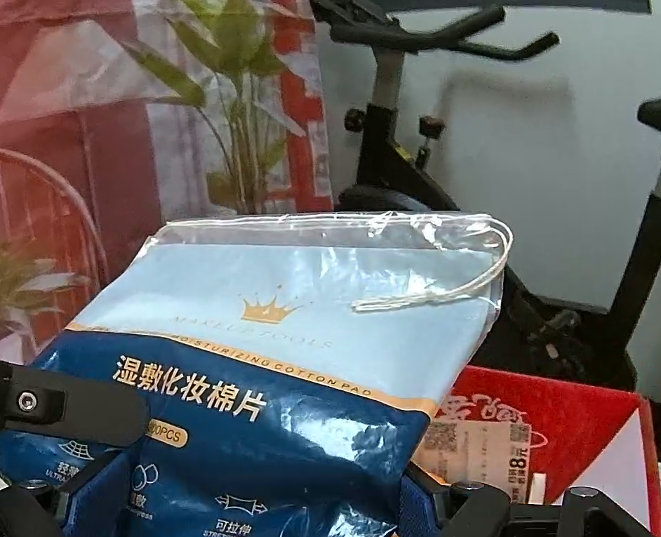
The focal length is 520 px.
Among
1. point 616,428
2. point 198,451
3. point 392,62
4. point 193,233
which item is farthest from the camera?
point 392,62

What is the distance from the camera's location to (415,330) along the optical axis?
0.157 m

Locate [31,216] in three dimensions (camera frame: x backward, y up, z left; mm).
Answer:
(-574, 74, 367)

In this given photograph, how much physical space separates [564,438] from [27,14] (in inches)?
27.79

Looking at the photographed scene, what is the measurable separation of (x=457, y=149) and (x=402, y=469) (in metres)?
1.228

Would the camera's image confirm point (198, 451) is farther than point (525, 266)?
No

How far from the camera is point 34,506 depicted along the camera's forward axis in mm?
72

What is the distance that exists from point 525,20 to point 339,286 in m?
1.157

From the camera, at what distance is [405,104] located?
1311mm

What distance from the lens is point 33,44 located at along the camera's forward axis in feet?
1.752

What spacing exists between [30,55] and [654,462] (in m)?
0.718

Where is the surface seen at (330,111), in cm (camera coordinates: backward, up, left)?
(-113.6, 34.9, -0.8)

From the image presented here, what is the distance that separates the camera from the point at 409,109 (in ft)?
4.296

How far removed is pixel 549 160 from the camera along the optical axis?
1.126 metres

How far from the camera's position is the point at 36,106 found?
55.5cm

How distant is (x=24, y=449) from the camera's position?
130 mm

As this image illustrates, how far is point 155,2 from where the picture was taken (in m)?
0.665

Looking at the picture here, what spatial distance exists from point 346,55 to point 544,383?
38.12 inches

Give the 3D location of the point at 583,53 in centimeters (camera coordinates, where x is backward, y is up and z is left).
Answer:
(-100.8, 48.9, -57.6)

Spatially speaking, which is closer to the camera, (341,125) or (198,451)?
(198,451)

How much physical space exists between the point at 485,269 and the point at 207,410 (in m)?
0.100

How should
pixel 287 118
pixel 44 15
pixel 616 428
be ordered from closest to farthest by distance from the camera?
1. pixel 616 428
2. pixel 44 15
3. pixel 287 118

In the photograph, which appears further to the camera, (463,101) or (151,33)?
(463,101)
